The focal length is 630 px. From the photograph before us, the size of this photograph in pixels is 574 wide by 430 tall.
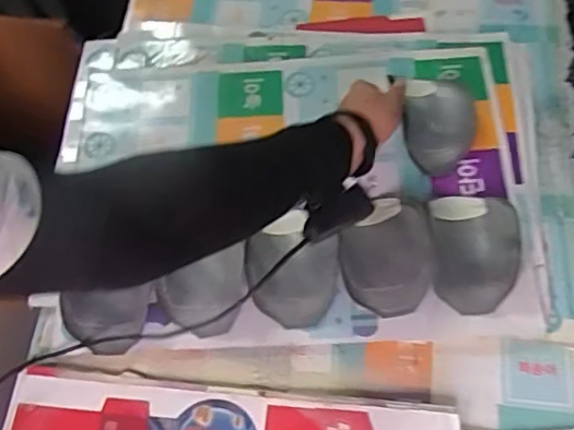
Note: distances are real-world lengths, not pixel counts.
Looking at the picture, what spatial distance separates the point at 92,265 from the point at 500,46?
24.77 inches

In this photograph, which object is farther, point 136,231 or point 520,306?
point 520,306

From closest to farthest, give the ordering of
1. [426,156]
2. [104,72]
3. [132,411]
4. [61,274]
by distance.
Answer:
[61,274] → [132,411] → [426,156] → [104,72]

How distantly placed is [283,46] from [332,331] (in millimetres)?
407

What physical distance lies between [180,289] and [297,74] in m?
0.339

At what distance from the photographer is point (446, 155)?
0.769 meters

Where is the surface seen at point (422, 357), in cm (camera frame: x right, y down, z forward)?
(14.4, 15.2, 67.7)

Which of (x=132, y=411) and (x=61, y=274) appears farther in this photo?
(x=132, y=411)

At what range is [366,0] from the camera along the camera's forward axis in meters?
0.922

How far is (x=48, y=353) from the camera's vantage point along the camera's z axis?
70.0cm

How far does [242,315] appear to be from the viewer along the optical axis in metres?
0.694

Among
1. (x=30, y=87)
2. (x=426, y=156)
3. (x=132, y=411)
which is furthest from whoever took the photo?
(x=30, y=87)

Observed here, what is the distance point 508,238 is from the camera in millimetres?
685

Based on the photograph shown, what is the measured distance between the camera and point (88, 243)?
0.470 meters

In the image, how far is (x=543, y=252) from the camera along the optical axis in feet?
2.369

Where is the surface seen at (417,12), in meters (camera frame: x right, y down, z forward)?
(0.182, -0.284, 0.891)

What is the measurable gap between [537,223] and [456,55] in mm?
256

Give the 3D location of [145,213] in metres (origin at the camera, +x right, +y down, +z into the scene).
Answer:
(-0.111, -0.001, 0.495)

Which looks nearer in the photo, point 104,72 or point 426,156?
point 426,156

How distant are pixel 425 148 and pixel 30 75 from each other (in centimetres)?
82.6

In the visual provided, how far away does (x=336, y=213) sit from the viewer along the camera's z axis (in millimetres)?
587

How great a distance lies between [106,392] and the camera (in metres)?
0.673

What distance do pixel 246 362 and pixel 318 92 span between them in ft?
1.212
